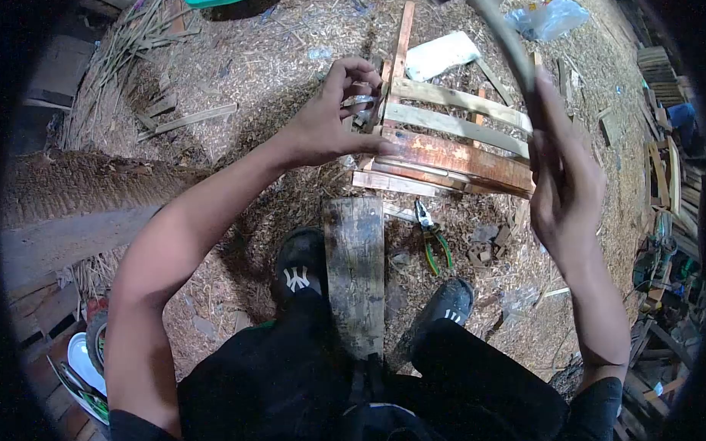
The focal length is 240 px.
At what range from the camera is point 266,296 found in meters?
0.538

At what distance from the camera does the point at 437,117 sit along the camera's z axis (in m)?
0.232

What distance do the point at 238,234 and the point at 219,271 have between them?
0.480 ft

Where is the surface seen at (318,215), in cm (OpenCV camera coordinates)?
(-7.3, -1.1, 49.6)

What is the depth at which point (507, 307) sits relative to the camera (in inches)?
19.57

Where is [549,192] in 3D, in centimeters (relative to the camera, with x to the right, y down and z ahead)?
(14.9, -2.3, 13.1)

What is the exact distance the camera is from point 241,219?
18.17 inches

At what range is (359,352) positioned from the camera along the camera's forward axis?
18.90 inches

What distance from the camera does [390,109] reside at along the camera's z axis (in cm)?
23.4

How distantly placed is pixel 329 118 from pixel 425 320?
1.637 feet

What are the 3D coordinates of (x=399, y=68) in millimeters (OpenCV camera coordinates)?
(54, -183, 234)

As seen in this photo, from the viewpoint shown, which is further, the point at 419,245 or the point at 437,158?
the point at 419,245

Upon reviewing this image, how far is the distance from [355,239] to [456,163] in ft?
0.832

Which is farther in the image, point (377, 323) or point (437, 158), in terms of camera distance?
point (377, 323)

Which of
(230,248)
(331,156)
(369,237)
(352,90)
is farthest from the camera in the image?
(230,248)

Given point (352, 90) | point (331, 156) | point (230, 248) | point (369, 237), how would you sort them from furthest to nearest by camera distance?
point (230, 248)
point (369, 237)
point (352, 90)
point (331, 156)

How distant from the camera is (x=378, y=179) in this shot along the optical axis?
18.67 inches

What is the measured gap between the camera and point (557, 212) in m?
0.128

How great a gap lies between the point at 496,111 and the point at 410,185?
26.7cm

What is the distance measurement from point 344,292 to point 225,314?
0.365 m

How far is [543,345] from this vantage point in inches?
21.20

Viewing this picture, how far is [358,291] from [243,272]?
0.290m
